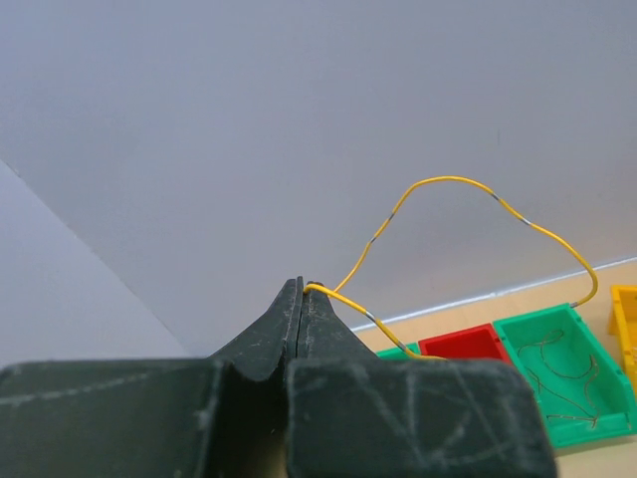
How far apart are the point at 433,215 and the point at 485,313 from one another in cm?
23.6

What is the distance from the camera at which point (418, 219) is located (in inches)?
25.13

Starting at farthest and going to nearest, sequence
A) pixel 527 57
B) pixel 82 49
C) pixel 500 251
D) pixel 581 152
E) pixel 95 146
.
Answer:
pixel 500 251, pixel 581 152, pixel 95 146, pixel 527 57, pixel 82 49

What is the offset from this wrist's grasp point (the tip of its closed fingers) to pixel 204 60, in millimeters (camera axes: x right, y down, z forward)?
(-135, -238, 316)

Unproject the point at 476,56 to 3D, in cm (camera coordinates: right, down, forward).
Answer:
(19.3, -23.5, 48.2)

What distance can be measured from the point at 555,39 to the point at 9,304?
74.7cm

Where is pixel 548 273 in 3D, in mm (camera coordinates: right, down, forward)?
(431, 54, 732)

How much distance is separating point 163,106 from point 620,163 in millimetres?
669

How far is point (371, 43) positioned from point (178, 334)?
0.636m

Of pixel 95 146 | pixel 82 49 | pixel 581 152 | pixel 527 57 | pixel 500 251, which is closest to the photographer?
pixel 82 49

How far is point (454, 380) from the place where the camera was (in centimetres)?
3.3

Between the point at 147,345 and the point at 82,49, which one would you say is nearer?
the point at 82,49

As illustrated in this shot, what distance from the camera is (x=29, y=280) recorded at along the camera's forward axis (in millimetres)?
509

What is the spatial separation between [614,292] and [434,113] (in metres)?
0.394

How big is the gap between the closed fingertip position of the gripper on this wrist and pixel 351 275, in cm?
56.0

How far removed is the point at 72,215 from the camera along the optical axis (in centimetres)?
59.0

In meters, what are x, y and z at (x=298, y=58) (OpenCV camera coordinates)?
(-0.028, -0.226, 0.471)

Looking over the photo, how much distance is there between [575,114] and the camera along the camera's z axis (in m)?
0.537

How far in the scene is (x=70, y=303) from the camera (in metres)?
0.562

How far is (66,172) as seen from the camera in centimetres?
54.5

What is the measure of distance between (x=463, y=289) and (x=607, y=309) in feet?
0.769

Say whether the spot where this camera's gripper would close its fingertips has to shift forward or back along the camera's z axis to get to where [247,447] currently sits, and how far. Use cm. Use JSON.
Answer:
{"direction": "back", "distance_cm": 9.9}

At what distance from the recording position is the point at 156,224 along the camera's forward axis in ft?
2.011

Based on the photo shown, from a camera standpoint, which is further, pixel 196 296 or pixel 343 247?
pixel 196 296

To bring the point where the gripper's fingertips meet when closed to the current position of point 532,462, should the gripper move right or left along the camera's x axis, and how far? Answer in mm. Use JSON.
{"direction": "right", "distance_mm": 22}

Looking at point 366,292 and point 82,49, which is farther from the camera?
point 366,292

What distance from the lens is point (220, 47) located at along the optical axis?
1.502 ft
